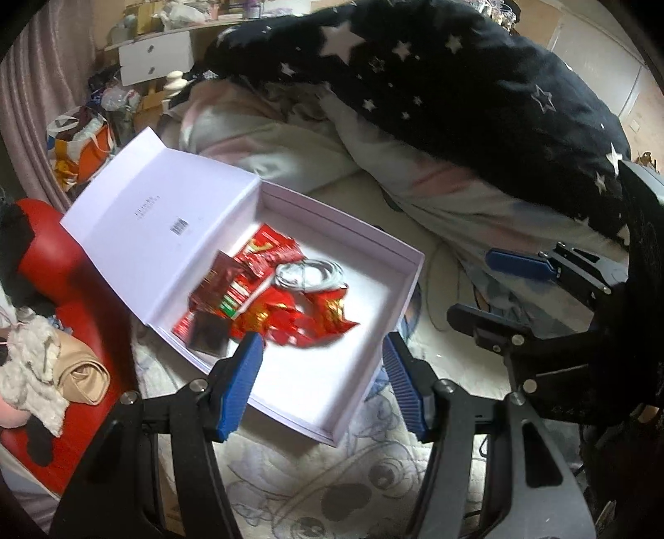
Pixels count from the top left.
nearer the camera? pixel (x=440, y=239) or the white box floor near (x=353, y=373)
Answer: white box floor near (x=353, y=373)
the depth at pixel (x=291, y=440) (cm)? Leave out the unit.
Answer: 22.7
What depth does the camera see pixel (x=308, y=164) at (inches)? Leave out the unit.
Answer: 13.0
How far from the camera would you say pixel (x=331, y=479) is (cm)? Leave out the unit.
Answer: 20.8
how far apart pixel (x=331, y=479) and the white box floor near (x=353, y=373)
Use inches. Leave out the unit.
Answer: 5.1
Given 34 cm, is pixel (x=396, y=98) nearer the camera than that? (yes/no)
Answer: Yes.
